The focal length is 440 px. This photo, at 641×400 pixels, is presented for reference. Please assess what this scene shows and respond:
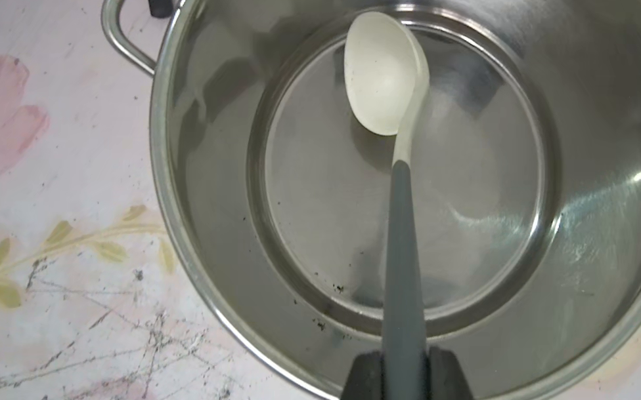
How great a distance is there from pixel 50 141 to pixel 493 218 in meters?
0.371

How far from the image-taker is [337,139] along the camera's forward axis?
375 mm

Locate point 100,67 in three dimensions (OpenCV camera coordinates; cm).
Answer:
(-18.6, -11.0, 40.9)

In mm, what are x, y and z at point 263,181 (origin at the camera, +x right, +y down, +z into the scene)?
(-43, -17, 375)

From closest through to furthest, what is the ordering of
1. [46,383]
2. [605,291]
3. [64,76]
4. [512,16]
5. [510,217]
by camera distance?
[605,291]
[512,16]
[510,217]
[46,383]
[64,76]

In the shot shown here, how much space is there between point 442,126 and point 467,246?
97 mm

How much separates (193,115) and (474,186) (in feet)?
0.746

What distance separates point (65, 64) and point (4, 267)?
15.7 centimetres

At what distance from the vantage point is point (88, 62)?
0.411 meters

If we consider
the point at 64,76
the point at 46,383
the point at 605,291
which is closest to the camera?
the point at 605,291

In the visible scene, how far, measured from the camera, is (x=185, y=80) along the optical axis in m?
0.230

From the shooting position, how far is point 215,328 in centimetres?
37.5

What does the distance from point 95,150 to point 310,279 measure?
0.204 meters

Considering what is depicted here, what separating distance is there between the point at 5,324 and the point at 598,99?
1.497 ft

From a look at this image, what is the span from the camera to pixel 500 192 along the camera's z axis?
1.160 ft

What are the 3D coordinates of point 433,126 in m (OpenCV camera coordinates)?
(0.098, -0.059, 0.367)

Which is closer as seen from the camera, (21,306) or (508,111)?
(508,111)

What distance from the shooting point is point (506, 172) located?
35.4 cm

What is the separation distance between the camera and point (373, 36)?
10.90 inches

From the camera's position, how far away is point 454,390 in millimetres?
82

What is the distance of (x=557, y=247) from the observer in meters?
0.323

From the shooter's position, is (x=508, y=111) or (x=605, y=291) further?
(x=508, y=111)

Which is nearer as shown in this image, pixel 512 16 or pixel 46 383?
pixel 512 16
